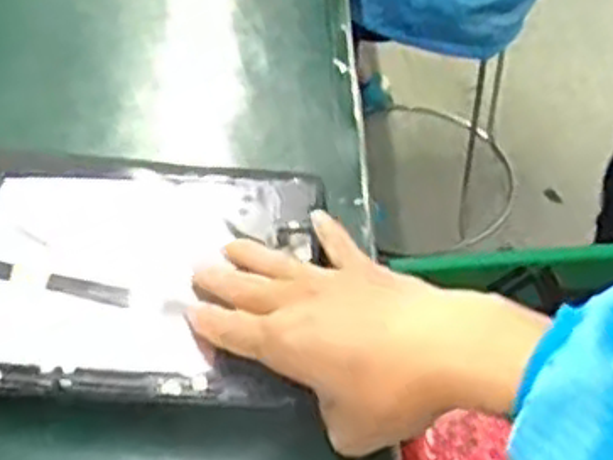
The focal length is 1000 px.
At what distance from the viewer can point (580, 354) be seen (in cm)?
35.2

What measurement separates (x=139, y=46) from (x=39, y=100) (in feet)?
0.296

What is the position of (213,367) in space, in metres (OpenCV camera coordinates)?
(-0.043, 0.064, 0.472)

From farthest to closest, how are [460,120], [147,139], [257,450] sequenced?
[460,120]
[147,139]
[257,450]

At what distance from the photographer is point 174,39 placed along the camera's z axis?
0.712 m

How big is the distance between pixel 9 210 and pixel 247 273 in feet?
0.479

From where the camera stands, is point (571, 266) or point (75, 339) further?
point (571, 266)

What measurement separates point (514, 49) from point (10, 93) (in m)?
1.251

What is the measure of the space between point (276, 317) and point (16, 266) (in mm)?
158

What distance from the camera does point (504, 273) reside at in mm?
751

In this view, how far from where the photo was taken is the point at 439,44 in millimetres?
1166

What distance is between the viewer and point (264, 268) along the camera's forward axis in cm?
48.5

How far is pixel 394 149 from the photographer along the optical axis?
1.571m

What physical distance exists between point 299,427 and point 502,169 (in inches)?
45.09

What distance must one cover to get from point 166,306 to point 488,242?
3.224 ft

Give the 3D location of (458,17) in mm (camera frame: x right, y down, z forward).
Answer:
(174, -242, 1136)

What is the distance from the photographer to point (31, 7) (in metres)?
0.717

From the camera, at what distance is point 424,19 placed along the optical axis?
1.127 m

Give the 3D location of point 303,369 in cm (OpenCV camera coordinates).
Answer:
(-0.1, 5.9, 42.9)

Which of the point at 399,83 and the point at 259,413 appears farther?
the point at 399,83

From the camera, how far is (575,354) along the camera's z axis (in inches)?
13.89

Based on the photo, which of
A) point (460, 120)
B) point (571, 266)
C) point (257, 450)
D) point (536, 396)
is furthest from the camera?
point (460, 120)

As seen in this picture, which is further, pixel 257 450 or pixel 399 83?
pixel 399 83
